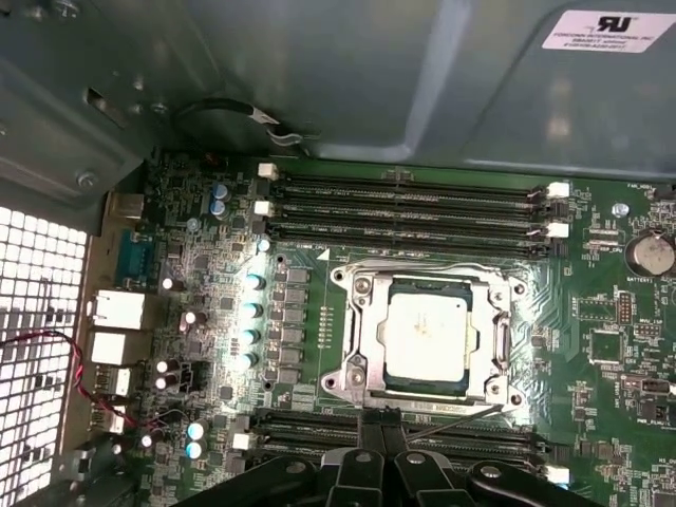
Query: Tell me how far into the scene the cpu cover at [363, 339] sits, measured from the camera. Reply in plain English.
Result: 213 mm or so.
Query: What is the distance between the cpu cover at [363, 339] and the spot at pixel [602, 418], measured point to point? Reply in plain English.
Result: approx 127 mm
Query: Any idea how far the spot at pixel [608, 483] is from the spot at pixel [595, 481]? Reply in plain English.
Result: ~7 mm
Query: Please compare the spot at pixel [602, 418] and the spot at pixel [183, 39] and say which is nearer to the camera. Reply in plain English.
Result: The spot at pixel [183, 39] is nearer the lens.
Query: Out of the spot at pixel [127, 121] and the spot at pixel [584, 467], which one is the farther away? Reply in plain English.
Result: The spot at pixel [584, 467] sits farther back.
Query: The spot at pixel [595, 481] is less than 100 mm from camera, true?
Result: no
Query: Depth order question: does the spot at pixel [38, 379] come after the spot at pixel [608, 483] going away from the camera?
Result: no
